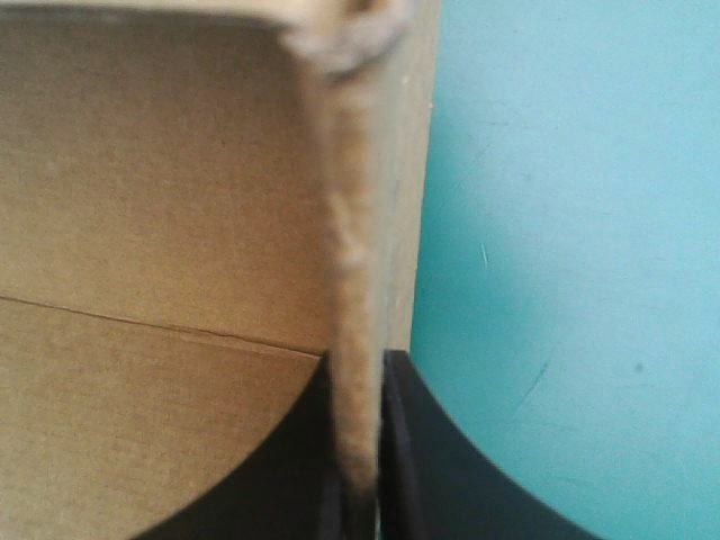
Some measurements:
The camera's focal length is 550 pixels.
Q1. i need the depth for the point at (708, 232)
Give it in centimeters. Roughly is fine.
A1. 22

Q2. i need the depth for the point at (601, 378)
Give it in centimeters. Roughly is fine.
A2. 23

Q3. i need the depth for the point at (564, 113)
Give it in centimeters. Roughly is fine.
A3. 23

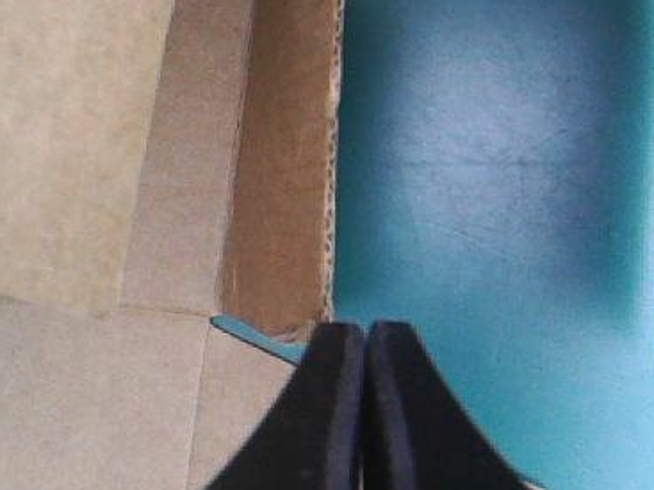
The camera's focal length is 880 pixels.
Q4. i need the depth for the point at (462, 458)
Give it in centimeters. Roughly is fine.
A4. 9

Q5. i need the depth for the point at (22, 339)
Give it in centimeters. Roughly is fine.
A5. 24

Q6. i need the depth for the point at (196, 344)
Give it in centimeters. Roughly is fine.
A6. 23

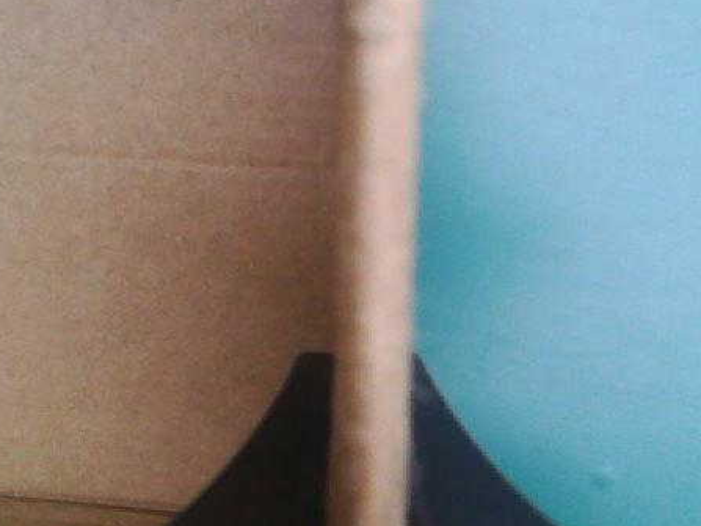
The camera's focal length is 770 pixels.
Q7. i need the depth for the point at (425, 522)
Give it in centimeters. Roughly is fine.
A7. 8

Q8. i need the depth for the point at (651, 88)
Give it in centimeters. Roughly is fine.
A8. 19

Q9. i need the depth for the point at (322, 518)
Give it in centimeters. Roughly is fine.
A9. 8

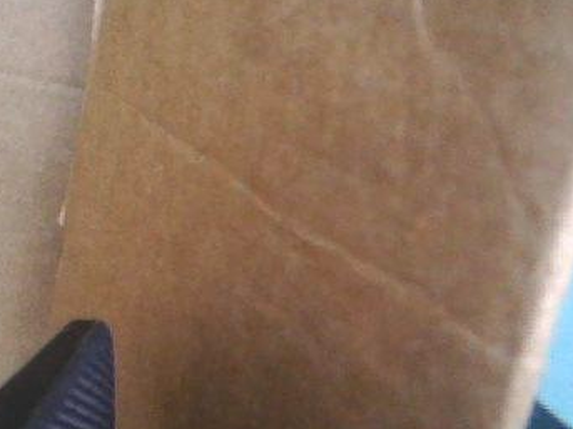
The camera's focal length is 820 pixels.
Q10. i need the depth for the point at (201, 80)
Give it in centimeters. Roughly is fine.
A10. 13

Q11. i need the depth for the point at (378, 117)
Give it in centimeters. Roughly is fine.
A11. 9

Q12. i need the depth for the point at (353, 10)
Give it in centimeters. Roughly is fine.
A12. 10

